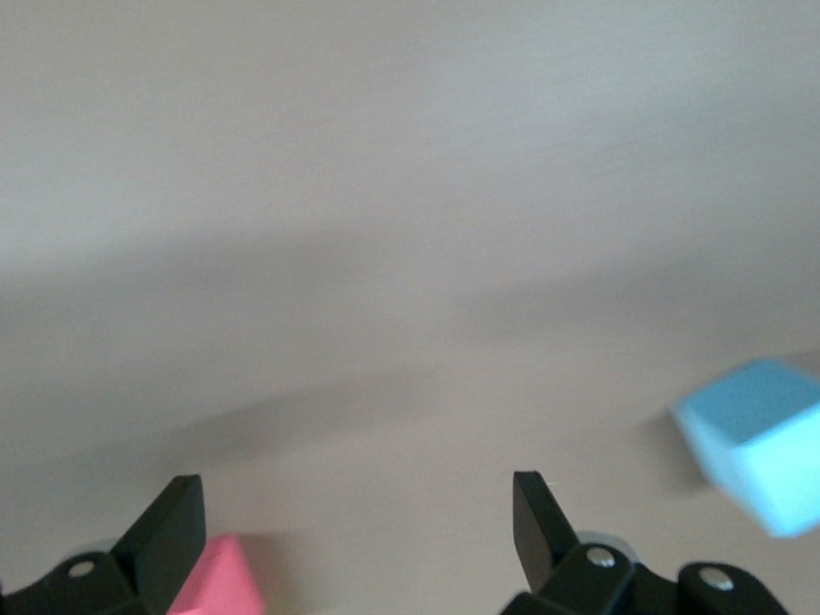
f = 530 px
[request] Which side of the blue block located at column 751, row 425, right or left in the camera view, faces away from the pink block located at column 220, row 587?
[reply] right
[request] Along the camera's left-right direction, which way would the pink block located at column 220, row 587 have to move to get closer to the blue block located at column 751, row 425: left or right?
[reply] right
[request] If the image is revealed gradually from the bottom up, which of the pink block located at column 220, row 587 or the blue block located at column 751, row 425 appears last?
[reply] the blue block
